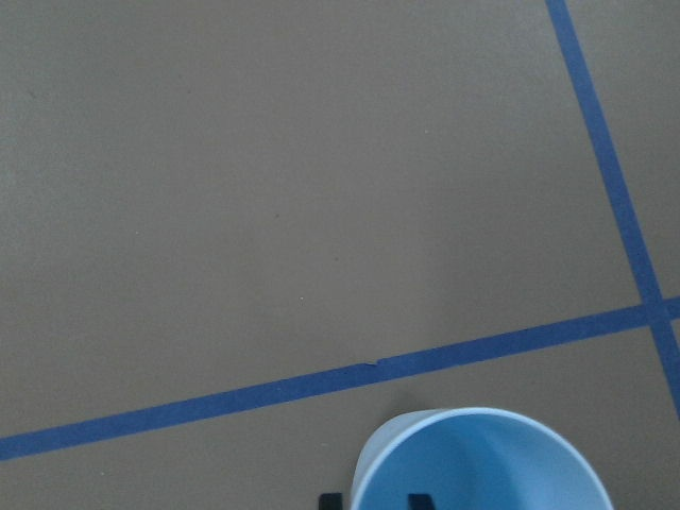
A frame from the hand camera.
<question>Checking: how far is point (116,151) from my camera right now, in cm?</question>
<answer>25.0 centimetres</answer>
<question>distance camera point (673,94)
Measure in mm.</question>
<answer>249 millimetres</answer>
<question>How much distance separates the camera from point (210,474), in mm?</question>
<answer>221 millimetres</answer>
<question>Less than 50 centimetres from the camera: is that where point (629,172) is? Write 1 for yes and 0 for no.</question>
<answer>1</answer>
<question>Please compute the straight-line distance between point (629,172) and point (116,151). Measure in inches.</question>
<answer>10.1 inches</answer>
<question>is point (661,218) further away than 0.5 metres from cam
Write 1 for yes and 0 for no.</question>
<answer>0</answer>
